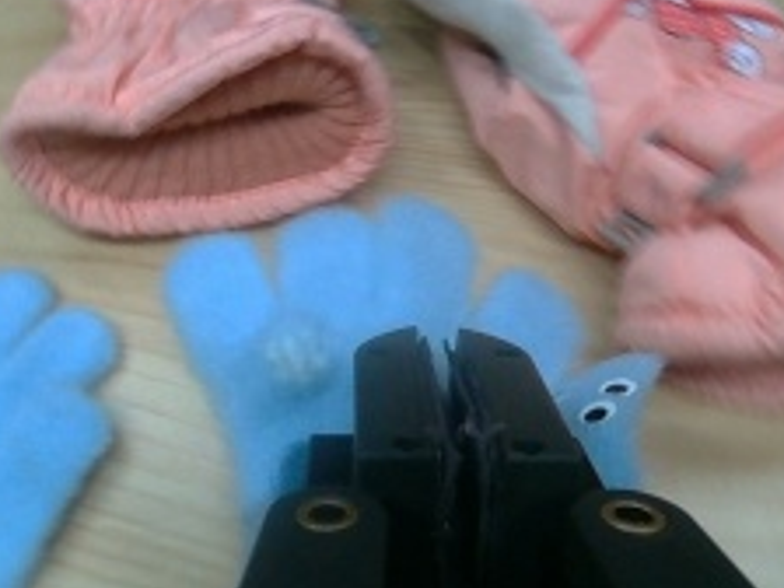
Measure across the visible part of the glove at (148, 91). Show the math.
True size ≈ 9.0 cm
Opposite edges: (19, 91), (386, 91)
Apparent size = 386 − 19 = 367 px
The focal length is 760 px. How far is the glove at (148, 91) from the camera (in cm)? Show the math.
Distance from the camera = focal length × true size ÷ apparent size = 760 × 9.0 ÷ 367 = 18.6 cm
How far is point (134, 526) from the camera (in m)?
0.16
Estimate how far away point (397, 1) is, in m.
0.27
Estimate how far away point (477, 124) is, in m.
0.21
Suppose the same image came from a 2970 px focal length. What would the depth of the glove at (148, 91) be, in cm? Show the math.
Distance from the camera = focal length × true size ÷ apparent size = 2970 × 9.0 ÷ 367 = 72.8 cm
